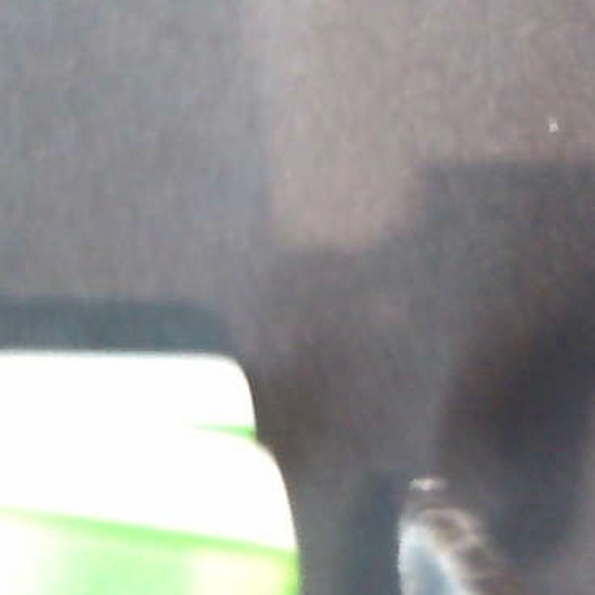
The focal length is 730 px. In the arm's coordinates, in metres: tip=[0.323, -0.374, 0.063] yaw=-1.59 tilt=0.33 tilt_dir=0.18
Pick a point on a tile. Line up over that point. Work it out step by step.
Tile: pixel (70, 495)
Where the gripper would land: (145, 439)
Gap right in the picture ≈ -0.002 m
Gap up in the picture ≈ 0.014 m (measured parallel to the ground, though from here the point appears below the landing spot)
Picture right, in the arm's axes = (cos(yaw), sin(yaw)) = (cos(-1.59), sin(-1.59)) = (-0.019, -1.000)
Picture up, in the arm's axes = (-sin(yaw), cos(yaw)) = (1.000, -0.019)
Move = gap right × picture right + gap up × picture up = -0.002 × (-0.019, -1.000) + 0.014 × (1.000, -0.019) = (0.014, 0.002) m
New position = tip + move = (0.323, -0.374) + (0.014, 0.002) = (0.337, -0.372) m
Distance to move = √(0.014² + 0.002²) = 0.014 m
Lined up already (within 0.02 m)? 0.014 < 0.02, so yes
